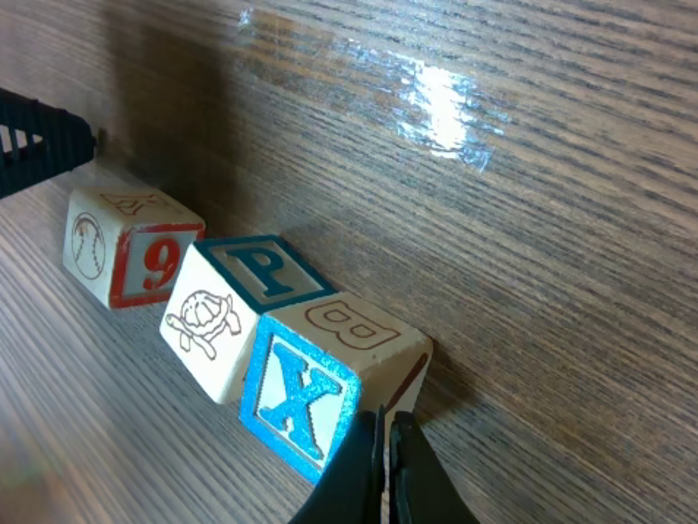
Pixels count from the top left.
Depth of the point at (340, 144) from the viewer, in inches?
4.9 inches.
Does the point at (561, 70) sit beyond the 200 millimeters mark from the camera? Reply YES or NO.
NO.
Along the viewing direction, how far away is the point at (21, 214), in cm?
25.3 centimeters.
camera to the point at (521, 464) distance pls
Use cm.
10.2 centimeters.
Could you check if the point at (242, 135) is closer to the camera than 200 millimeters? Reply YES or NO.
YES.
